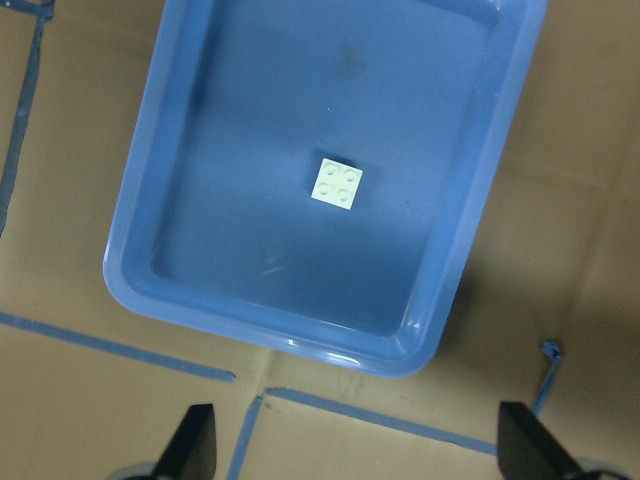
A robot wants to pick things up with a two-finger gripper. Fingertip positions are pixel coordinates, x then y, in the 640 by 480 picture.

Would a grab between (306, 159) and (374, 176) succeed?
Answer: Yes

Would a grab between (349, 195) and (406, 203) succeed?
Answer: No

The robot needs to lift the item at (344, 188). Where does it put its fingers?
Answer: [[304, 174], [367, 192]]

